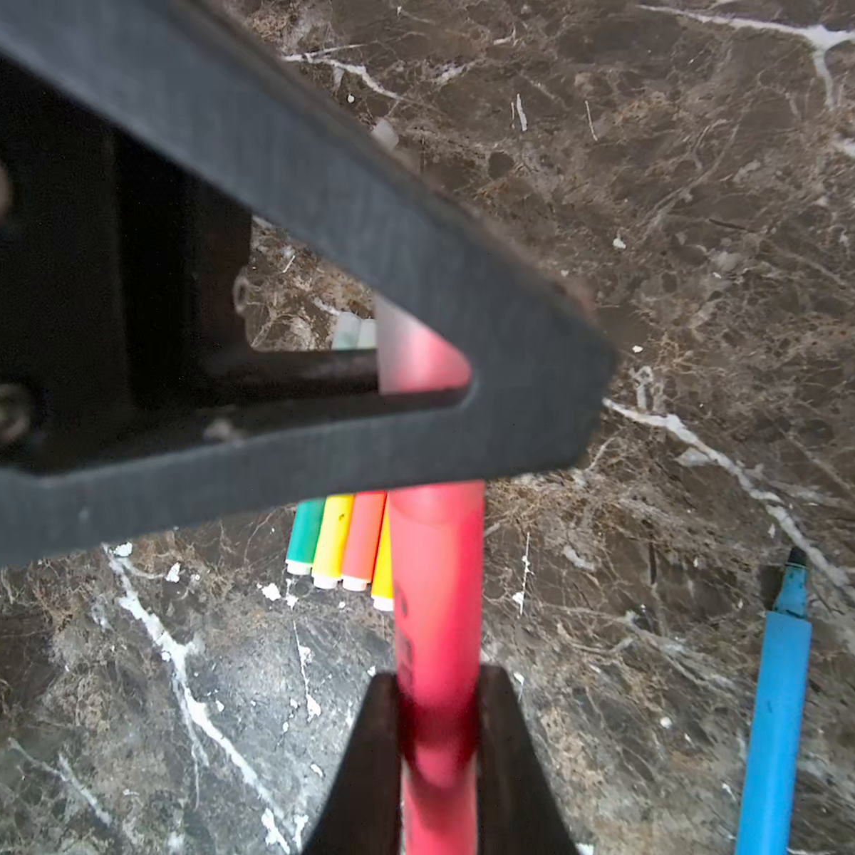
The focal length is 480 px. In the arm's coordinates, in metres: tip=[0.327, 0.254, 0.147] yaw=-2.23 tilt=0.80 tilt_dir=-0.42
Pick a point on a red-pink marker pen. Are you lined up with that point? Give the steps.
Red-pink marker pen: pixel (439, 578)
Where the gripper would land if lowered straight down: (441, 698)
Gap right in the image ~ 0.005 m
Gap up in the image ~ 0.021 m
Image right, in the arm's axes = (cos(yaw), sin(yaw)) = (cos(-2.23), sin(-2.23)) = (-0.612, -0.790)
Image up, in the arm's axes = (-sin(yaw), cos(yaw)) = (0.790, -0.612)
Move = gap right * image right + gap up * image up = 0.005 * (-0.612, -0.790) + 0.021 * (0.790, -0.612) = (0.014, -0.017) m
Goal = tip + move = (0.327, 0.254) + (0.014, -0.017) = (0.341, 0.237) m
Distance to move = sqrt(0.014**2 + (-0.017)**2) = 0.022 m
Lined up (within 0.02 m)? 0.022 >= 0.02, so no
